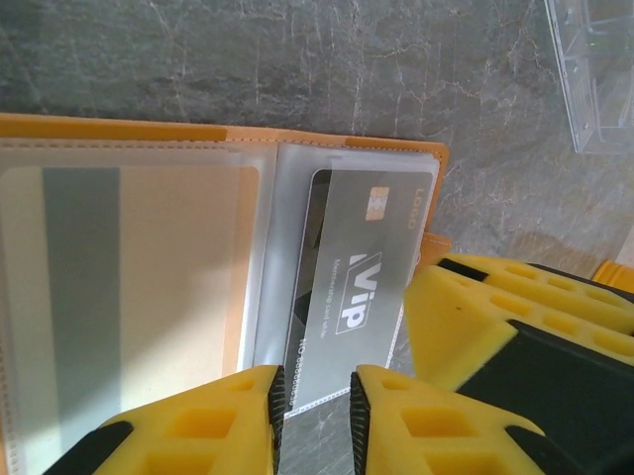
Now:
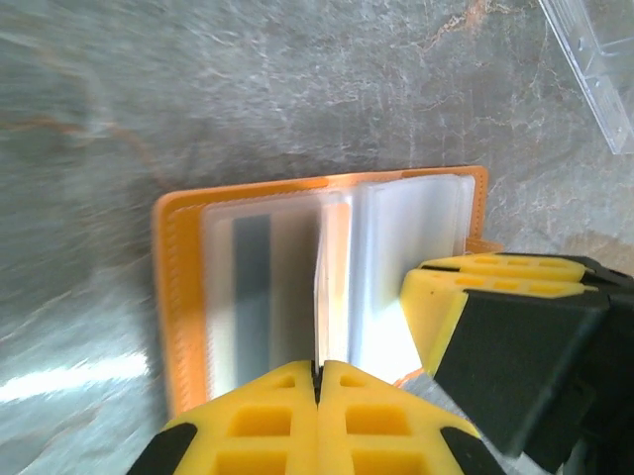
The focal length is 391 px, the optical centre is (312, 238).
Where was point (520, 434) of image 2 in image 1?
moved
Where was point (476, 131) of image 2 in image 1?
[440, 97]
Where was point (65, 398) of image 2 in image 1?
out of view
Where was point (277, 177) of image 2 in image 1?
[149, 112]
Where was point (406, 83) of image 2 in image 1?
[358, 13]
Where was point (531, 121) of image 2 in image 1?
[502, 98]
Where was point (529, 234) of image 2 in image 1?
[481, 228]
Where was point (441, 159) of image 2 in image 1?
[392, 126]
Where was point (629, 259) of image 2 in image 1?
[569, 262]
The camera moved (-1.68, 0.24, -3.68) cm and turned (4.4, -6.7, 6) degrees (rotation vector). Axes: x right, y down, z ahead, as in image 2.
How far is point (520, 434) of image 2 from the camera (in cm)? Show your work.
Same point in image 1: it moved, so can't triangulate
Depth ≈ 12.3 cm
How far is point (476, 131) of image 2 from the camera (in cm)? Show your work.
Same point in image 1: (440, 97)
Lens distortion: small
Corrected for the turn = (440, 97) rotated by (-4.4, 6.7, -6) degrees = (474, 110)
Shift in y = 110 − 131 = -21 px
Pixels from centre = 110 − 238 = -128 px
Depth = (focal length × move down − pixels from centre × move ahead) ÷ shift = (391 × 0.24 − (-128) × (-3.68)) ÷ (-21) = (93.84 − 471.04) ÷ (-21) = -377.2 ÷ (-21) = 18.0 cm
